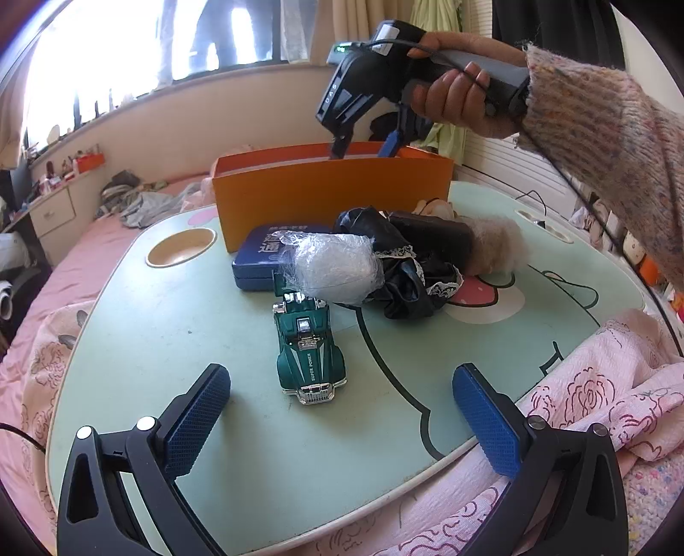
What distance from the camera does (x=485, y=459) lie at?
0.249 feet

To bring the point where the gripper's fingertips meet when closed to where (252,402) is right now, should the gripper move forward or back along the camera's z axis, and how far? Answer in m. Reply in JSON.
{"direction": "back", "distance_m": 0.027}

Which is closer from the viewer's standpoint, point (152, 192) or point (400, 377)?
point (400, 377)

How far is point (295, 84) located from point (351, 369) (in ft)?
4.870

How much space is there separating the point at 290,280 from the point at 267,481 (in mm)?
87

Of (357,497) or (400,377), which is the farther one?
(400,377)

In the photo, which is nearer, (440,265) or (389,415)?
(389,415)

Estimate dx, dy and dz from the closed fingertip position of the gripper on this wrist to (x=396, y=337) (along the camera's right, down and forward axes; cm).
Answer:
(3.0, -1.0, 0.5)

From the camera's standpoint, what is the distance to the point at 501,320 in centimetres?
14.4

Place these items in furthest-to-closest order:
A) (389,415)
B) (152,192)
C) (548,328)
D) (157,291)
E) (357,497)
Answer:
(152,192) → (157,291) → (548,328) → (389,415) → (357,497)

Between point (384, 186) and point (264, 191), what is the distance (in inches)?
4.23

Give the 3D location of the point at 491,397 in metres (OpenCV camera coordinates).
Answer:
(0.052, 0.037, 0.076)

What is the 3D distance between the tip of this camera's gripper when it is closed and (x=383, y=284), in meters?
0.043

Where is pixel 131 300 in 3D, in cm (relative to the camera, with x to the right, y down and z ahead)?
(-16.3, 0.8, 15.7)

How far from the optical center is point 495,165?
834mm

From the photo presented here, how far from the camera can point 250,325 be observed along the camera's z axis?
14.2cm

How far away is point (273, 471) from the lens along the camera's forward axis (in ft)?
0.260

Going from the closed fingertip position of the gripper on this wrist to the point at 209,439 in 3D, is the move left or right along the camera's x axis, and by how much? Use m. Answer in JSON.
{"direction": "left", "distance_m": 0.054}

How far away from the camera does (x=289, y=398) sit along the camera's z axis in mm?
106

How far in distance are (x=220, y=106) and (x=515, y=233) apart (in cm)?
146.7

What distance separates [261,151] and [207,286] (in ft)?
0.624

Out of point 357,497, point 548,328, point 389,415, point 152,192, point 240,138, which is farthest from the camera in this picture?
point 240,138

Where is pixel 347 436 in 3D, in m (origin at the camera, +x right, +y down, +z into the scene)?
(0.002, 0.058, 0.093)

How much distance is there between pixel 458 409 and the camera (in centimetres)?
10.0

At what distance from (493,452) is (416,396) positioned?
0.046m

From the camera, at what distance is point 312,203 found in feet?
0.685

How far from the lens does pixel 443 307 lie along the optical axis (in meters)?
0.153
